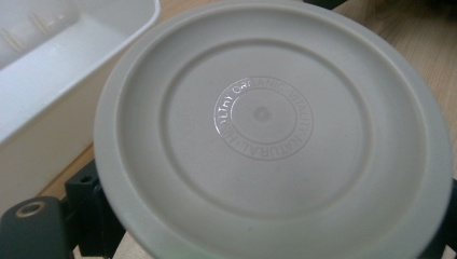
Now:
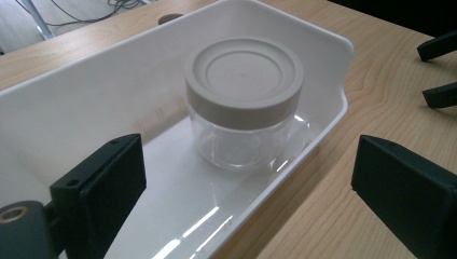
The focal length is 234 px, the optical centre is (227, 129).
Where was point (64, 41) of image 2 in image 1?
out of view
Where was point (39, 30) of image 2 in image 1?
out of view
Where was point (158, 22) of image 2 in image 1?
out of view
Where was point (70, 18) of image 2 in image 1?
out of view
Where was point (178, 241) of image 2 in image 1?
out of view
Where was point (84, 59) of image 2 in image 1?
out of view
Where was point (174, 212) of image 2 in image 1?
out of view
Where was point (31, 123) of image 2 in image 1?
out of view
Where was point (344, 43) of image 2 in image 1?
out of view
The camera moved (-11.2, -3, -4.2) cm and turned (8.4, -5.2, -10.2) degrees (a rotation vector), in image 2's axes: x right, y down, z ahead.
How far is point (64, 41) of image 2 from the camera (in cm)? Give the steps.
Match in image 1: out of view, so can't triangulate
Depth by eye ≈ 34.7 cm
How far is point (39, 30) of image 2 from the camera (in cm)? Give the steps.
Match in image 1: out of view, so can't triangulate
Depth by eye ≈ 150.4 cm
